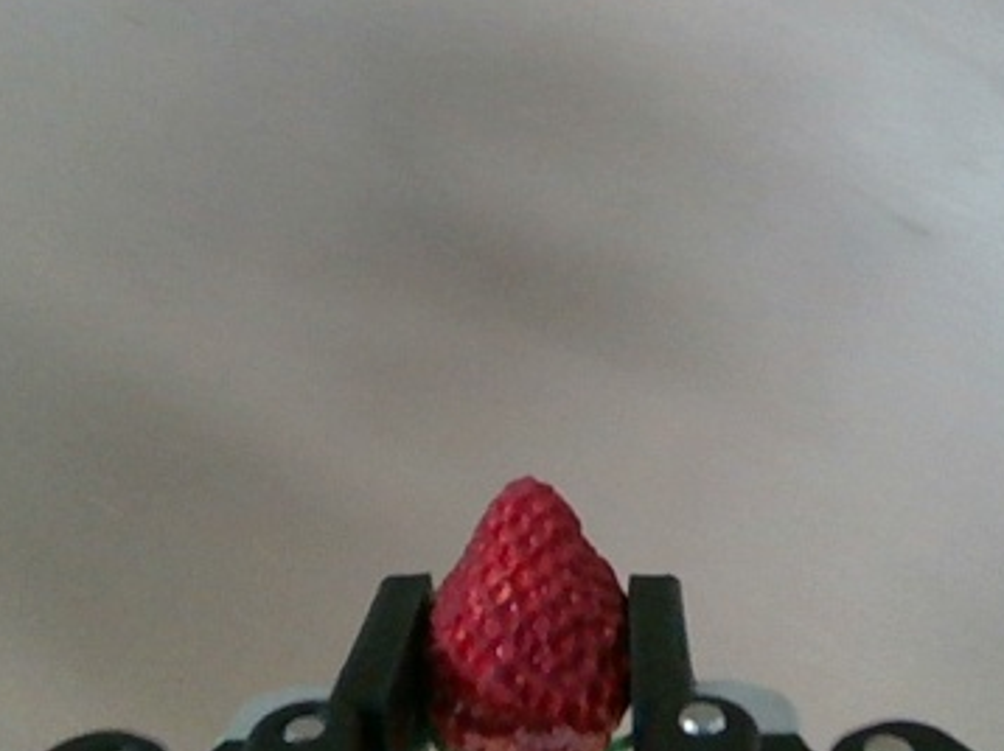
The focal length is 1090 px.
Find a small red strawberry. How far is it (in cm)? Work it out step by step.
Location: (528, 659)
Edge pixels: (430, 630), (623, 630)
Apparent size = 623 - 430 = 193 px
Real size ≈ 2.5 cm
Distance = focal length * real size / apparent size = 1090 * 2.5 / 193 = 14.1 cm
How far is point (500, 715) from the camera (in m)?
0.136
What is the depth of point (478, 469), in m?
0.335
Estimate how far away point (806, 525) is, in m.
0.322
